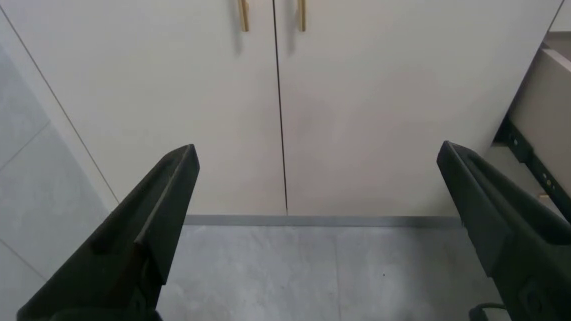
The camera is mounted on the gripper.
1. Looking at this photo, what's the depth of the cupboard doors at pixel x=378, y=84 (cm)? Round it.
57cm
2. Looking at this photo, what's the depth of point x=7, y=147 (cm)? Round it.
56cm
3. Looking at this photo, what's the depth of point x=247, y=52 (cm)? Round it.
54cm
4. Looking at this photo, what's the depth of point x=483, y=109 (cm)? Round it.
59cm
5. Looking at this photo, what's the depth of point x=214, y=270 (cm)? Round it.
86cm
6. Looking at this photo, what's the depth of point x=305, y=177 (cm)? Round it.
73cm
